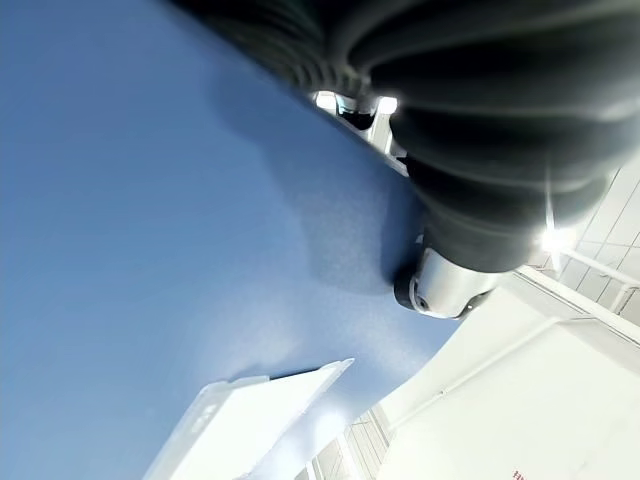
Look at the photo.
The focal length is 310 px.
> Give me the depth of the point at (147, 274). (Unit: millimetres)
81 millimetres
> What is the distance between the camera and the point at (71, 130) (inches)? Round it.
2 inches
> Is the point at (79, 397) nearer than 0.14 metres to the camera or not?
yes
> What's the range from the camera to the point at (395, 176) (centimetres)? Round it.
10 centimetres
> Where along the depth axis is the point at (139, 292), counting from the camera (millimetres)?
83 millimetres
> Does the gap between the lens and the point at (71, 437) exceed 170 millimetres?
no
